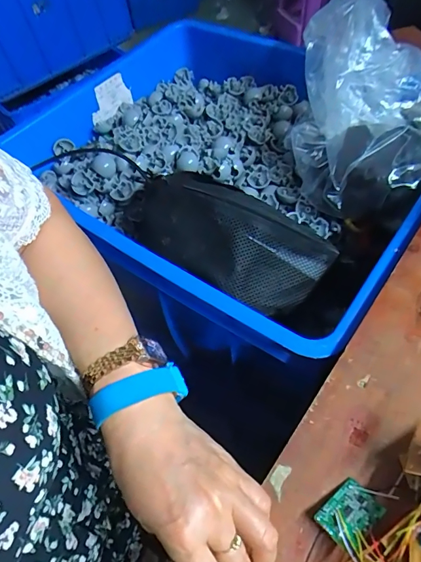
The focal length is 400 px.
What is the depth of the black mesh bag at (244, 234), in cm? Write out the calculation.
Edges: (143, 188), (314, 286)
Real size ≈ 23.5 cm
Size in the image = √((314 - 143)² + (286 - 188)²) = 197 px
Depth = focal length · real size / size in the image = 400 · 23.5 / 197 = 47.7 cm
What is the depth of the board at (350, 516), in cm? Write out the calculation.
Edges: (370, 492), (330, 537)
Real size ≈ 4.2 cm
Size in the image = √((370 - 330)² + (537 - 492)²) = 60 px
Depth = focal length · real size / size in the image = 400 · 4.2 / 60 = 28.0 cm
